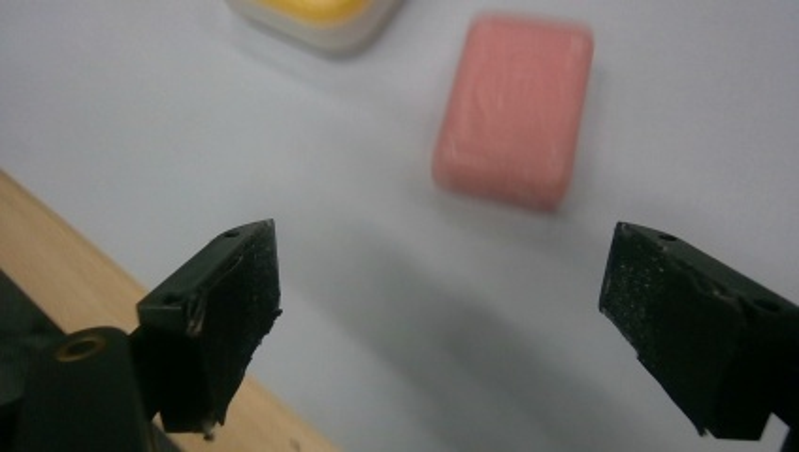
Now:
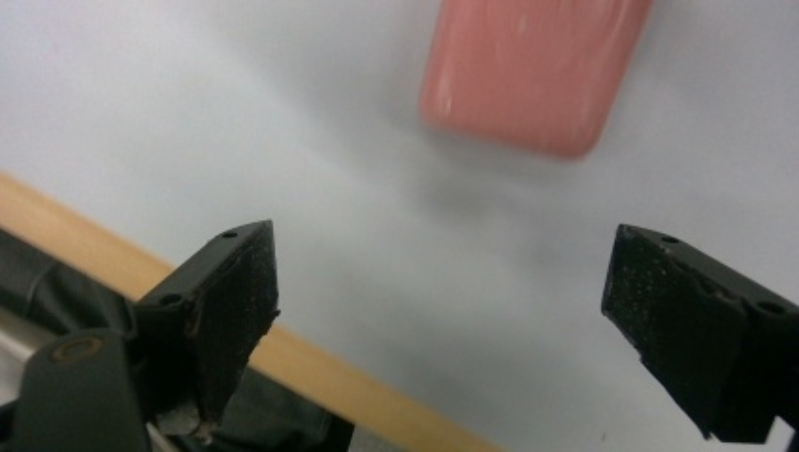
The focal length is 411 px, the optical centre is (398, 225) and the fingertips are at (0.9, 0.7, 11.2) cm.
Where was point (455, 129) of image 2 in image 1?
[459, 173]
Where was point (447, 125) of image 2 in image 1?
[453, 170]
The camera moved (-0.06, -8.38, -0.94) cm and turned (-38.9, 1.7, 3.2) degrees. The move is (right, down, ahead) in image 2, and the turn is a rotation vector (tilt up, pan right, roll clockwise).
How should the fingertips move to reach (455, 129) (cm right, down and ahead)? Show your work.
In image 1: (459, 173)
Lens distortion: small
With the camera's turn undone = (459, 173) rotated by (38.9, -1.7, -3.2) degrees = (455, -206)
Disparity in y = -206 - 129 = -335 px
Pixels from centre = -206 - 225 = -431 px
Depth = (focal length * move down - pixels from centre * move ahead) / disparity = (411 * (-8.38) - (-431) * (-0.94)) / (-335) = (-3444.18 - 405.14) / (-335) = -3849.32 / (-335) = 11.5 cm
Right of the camera = (x - centre x) * depth / focal length = (455 - 398) * 11.5 / 411 = 1.6 cm
Down from the camera = (y - centre y) * depth / focal length = (129 - 225) * 11.5 / 411 = -2.7 cm
From the fingertips = (right, down, depth) - fingertips = (1.6, -2.7, 11.5) - (0.9, 0.7, 11.2) = (0.7, -3.4, 0.3) cm
Between the fingers? no
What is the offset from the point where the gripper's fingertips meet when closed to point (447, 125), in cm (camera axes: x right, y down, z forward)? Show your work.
In image 1: (453, 170)
Lens distortion: small
With the camera's turn undone = (453, 170) rotated by (38.9, -1.7, -3.2) degrees = (447, -212)
Disparity in y = -212 - 125 = -337 px
Pixels from centre = -212 - 225 = -437 px
Depth = (focal length * move down - pixels from centre * move ahead) / disparity = (411 * (-8.38) - (-437) * (-0.94)) / (-337) = (-3444.18 - 410.78) / (-337) = -3854.96 / (-337) = 11.4 cm
Right of the camera = (x - centre x) * depth / focal length = (447 - 398) * 11.4 / 411 = 1.4 cm
Down from the camera = (y - centre y) * depth / focal length = (125 - 225) * 11.4 / 411 = -2.8 cm
From the fingertips = (right, down, depth) - fingertips = (1.4, -2.8, 11.4) - (0.9, 0.7, 11.2) = (0.5, -3.5, 0.2) cm
Between the fingers? no
